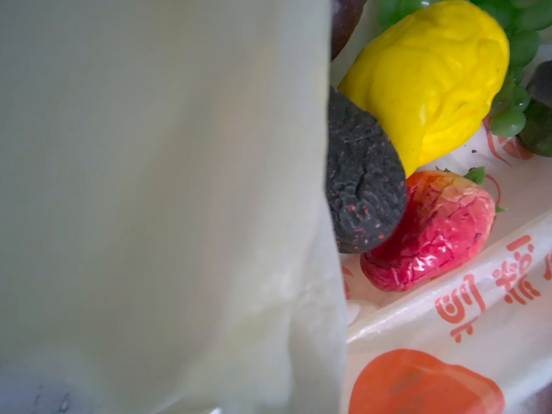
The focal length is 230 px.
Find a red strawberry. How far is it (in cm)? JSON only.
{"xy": [439, 236], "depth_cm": 9.6}
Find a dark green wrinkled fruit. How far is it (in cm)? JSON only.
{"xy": [352, 178], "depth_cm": 7.2}
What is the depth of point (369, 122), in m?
0.076
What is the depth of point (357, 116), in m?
0.078
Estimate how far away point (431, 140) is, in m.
0.088
